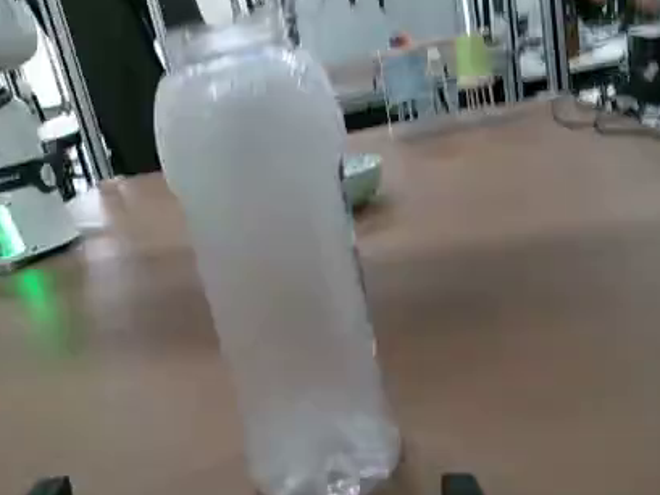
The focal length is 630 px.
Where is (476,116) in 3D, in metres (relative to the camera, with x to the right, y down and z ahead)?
(0.328, -0.293, 1.424)

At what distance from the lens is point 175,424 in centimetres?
42.2

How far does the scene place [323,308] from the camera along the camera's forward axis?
297 millimetres

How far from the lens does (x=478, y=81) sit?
1261 mm

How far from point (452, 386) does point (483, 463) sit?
81 mm

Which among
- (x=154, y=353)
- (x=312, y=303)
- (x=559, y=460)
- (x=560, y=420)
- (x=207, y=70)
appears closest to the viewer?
(x=207, y=70)

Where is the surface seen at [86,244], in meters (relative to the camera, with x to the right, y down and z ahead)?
(-0.406, -0.005, 1.019)

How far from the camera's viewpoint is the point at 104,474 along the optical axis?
381 mm

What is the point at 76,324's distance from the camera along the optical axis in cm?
65.1

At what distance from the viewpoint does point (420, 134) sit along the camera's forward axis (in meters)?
1.353

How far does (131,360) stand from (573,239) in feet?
1.406

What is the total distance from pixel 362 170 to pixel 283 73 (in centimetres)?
56.2

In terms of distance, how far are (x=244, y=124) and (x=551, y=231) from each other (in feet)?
1.509

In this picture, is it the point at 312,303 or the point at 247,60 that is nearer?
the point at 247,60

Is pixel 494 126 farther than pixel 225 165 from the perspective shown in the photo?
Yes

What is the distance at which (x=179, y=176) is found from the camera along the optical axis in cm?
27.6

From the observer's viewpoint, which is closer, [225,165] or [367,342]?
[225,165]

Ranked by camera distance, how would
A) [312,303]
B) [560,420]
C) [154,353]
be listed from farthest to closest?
[154,353]
[560,420]
[312,303]

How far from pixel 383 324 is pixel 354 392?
197 mm

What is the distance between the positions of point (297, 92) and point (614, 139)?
0.827 meters

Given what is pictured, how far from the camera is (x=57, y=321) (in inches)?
26.60

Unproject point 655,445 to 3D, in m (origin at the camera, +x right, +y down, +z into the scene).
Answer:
(0.163, 0.100, 0.319)

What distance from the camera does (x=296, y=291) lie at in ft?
0.948
